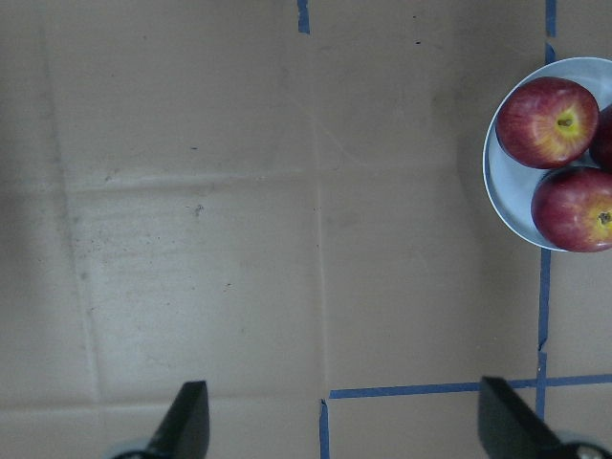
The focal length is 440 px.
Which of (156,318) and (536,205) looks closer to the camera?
(536,205)

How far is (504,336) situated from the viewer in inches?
18.47

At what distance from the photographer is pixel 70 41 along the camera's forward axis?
16.58 inches

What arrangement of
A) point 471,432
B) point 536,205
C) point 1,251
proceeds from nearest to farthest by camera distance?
point 536,205 → point 1,251 → point 471,432

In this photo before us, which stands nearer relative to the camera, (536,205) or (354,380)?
(536,205)

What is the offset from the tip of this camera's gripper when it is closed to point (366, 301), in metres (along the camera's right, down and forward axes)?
(0.049, 0.017, 0.303)

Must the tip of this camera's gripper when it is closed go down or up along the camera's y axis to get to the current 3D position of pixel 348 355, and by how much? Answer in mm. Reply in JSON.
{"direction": "down", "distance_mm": 76}

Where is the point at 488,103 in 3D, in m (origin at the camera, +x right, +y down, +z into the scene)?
(0.175, -0.122, 0.432)

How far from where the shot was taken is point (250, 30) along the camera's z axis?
42.1 centimetres

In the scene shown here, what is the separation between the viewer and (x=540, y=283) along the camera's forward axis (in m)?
0.460

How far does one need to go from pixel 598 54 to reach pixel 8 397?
0.699m

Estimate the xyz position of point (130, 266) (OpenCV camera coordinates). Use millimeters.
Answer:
(-182, 38, 455)

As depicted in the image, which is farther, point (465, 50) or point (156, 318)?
point (156, 318)

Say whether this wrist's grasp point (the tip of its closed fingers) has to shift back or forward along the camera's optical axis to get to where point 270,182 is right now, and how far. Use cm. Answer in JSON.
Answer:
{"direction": "forward", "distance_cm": 28.3}

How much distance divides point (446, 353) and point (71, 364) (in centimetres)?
39.8

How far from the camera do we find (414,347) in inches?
18.53

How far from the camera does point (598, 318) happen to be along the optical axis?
46.6cm

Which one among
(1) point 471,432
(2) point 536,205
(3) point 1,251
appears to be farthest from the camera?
(1) point 471,432

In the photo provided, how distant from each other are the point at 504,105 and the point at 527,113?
0.095ft

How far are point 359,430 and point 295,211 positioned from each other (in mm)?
250

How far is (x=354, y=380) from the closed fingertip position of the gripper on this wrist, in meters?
0.335

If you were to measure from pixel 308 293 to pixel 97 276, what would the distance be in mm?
218

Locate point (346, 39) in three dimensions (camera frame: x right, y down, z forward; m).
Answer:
(0.037, -0.181, 0.423)

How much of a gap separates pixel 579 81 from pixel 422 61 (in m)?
0.151

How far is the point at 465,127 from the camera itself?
43.6 centimetres

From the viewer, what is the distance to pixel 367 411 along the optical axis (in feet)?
1.581

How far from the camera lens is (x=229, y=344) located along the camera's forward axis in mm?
469
